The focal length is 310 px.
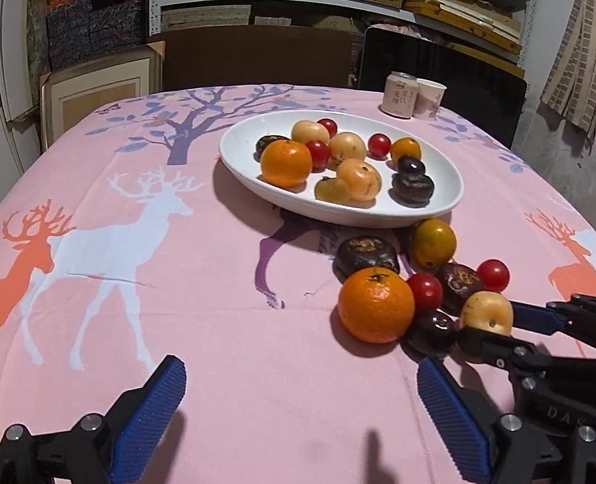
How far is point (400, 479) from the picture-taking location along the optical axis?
0.366ft

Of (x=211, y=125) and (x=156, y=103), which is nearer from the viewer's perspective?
(x=211, y=125)

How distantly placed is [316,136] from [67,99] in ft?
4.60

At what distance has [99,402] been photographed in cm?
12.3

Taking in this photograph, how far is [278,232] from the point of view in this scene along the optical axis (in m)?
0.25

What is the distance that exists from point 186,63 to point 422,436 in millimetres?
1444

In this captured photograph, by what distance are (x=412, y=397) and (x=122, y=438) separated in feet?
0.49

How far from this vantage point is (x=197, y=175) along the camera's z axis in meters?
0.31

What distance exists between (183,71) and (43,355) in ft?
4.41

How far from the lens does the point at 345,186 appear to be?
0.25 m

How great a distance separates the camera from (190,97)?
0.55 metres

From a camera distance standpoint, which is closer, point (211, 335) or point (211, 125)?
point (211, 335)

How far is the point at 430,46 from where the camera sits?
1113mm

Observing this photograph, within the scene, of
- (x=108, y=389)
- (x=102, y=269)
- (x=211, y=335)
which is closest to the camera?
(x=108, y=389)

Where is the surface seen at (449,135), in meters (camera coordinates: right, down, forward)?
(0.290, -0.215, 0.522)

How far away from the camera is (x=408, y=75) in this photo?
531 millimetres

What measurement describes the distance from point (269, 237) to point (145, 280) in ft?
0.33

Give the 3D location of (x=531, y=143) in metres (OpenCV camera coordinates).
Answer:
(1.356, -0.626, 1.353)

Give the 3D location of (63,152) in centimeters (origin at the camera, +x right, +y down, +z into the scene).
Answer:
(-34.5, -14.5, 34.4)

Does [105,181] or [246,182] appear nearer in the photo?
[246,182]

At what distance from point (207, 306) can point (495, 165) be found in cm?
50.6

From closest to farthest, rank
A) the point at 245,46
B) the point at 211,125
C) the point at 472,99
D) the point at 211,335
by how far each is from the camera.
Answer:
the point at 211,335, the point at 211,125, the point at 245,46, the point at 472,99

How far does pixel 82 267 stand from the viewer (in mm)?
193
